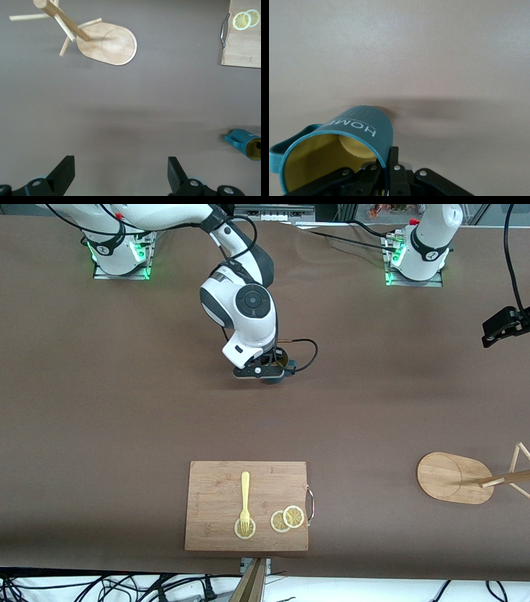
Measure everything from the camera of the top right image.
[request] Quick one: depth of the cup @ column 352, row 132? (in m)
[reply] Its depth is about 0.12 m.
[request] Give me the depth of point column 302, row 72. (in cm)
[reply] Point column 302, row 72 sits about 22 cm away.
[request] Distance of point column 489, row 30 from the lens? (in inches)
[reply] It's about 8 in away.
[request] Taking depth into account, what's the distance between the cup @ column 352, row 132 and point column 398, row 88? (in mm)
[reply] That's roughly 113 mm.
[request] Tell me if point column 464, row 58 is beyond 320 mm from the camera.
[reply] No
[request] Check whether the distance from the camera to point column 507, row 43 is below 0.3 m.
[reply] Yes
